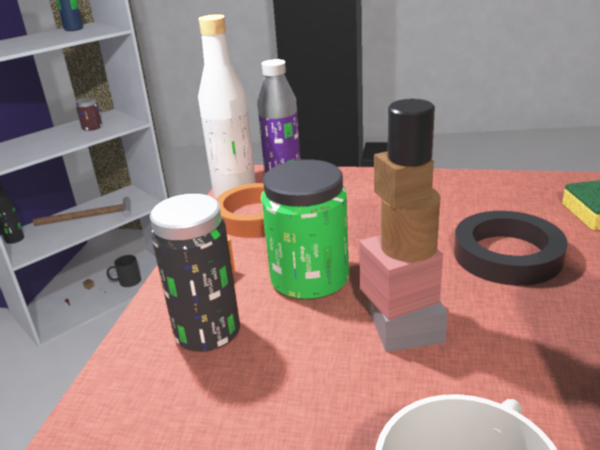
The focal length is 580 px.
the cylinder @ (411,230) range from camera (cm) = 46
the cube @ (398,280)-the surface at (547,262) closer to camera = cube @ (398,280)
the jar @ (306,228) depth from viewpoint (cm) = 53
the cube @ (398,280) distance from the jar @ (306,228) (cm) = 10
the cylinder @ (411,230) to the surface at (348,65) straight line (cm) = 178
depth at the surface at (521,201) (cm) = 73
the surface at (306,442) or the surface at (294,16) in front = surface at (306,442)
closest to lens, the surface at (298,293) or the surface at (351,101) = surface at (298,293)
